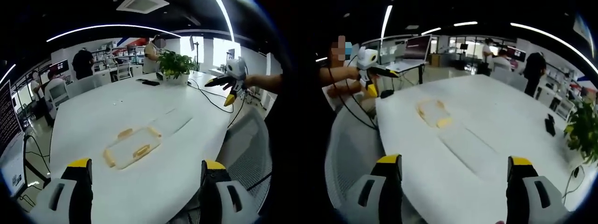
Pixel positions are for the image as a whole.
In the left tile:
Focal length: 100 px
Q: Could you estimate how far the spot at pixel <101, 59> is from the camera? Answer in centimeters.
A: 451.7 cm.
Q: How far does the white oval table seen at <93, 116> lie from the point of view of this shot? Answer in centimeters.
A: 48.6 cm.
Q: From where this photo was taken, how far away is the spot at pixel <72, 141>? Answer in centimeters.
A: 32.7 cm.
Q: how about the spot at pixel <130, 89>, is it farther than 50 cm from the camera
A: Yes.
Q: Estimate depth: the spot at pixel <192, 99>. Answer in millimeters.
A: 601 mm.
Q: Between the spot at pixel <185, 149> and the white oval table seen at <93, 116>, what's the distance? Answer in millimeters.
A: 476 mm.
